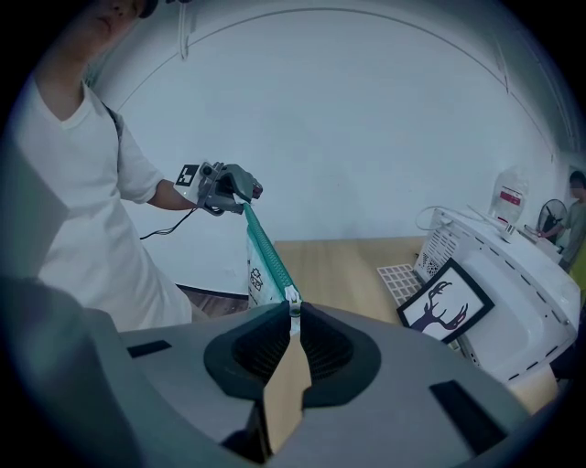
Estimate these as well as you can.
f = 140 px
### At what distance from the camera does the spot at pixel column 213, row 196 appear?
9.5 in

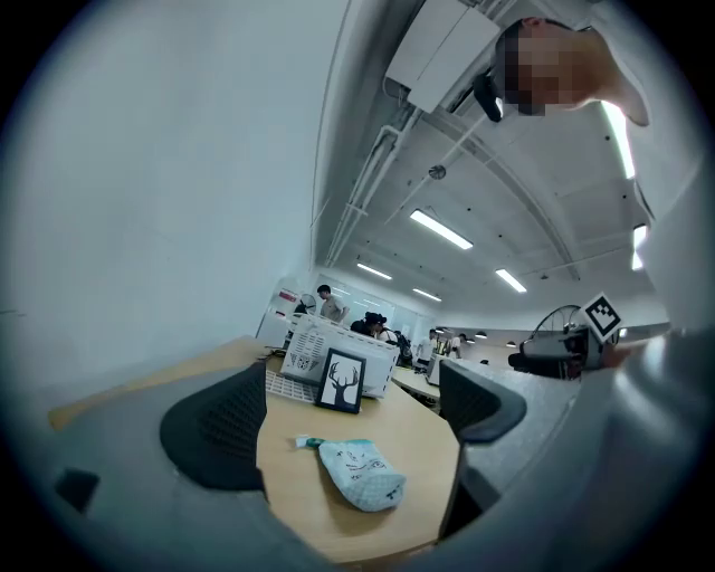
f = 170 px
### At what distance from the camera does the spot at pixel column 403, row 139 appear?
55.9 in

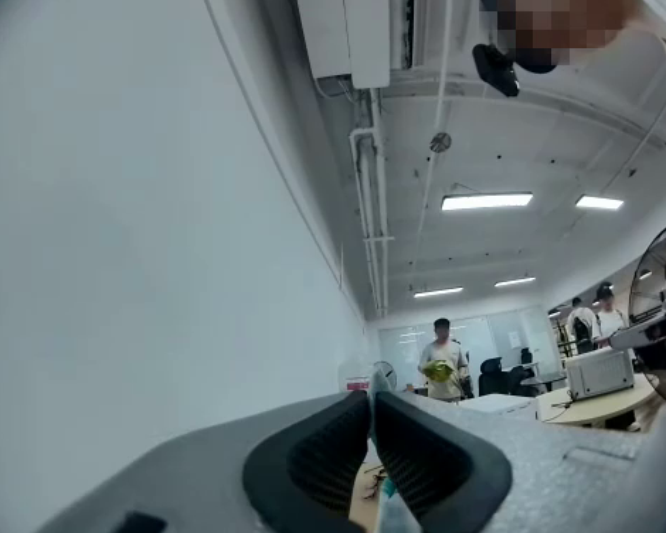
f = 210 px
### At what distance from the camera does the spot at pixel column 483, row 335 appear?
174.1 in

